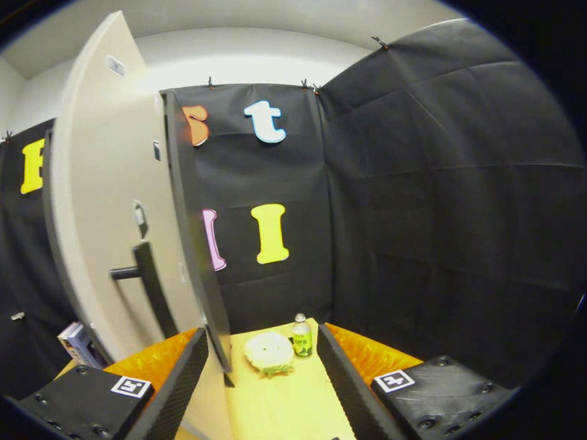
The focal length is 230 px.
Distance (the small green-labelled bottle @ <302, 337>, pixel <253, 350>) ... 16 cm
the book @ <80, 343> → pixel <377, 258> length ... 121 cm
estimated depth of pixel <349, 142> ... 101 cm
